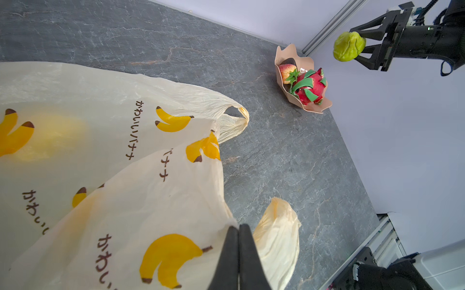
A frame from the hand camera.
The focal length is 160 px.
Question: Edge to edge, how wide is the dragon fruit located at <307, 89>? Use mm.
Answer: That'd be about 82mm.

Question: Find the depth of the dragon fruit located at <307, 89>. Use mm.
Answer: 485mm or so.

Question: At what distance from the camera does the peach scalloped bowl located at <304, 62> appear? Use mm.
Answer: Roughly 602mm.

